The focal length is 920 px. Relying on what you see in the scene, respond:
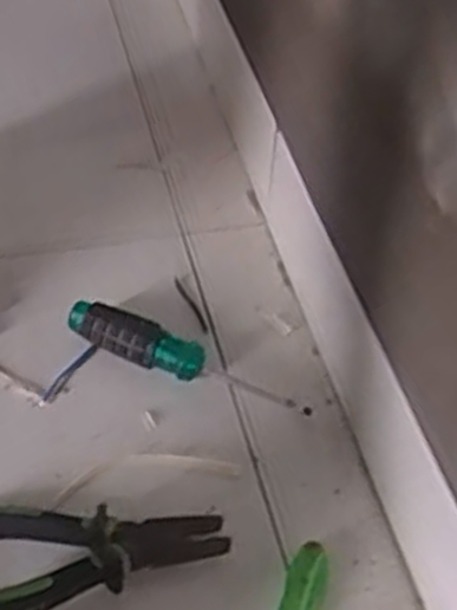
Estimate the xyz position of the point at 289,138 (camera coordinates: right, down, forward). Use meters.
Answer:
(0.046, -0.125, 0.687)

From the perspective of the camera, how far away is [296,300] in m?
0.73

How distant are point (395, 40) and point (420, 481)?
0.25m

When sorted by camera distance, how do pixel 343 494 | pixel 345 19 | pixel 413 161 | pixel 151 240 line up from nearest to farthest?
1. pixel 413 161
2. pixel 345 19
3. pixel 343 494
4. pixel 151 240

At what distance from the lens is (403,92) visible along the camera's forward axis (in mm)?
482

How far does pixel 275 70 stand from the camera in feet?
2.30

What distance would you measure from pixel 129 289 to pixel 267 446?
184 mm

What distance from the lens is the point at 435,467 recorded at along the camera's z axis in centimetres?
51.7

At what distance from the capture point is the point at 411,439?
546 mm

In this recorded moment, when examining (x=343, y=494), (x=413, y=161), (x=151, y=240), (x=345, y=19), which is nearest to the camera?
(x=413, y=161)

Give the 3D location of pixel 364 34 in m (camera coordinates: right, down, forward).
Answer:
(0.078, -0.155, 0.519)

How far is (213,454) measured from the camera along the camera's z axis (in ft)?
2.04

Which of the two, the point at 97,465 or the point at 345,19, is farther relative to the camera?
the point at 97,465

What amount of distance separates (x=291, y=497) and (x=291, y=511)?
0.01m

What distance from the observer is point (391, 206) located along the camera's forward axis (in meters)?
0.52

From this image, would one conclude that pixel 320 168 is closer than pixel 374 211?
No

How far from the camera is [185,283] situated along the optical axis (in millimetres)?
732

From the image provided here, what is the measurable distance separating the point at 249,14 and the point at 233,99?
0.11m

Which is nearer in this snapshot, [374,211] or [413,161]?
[413,161]

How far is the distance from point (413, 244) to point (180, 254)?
29.3cm

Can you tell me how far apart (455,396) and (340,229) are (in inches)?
6.76

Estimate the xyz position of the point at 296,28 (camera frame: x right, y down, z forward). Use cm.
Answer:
(4.8, -19.4, 63.9)

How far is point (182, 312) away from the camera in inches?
28.24
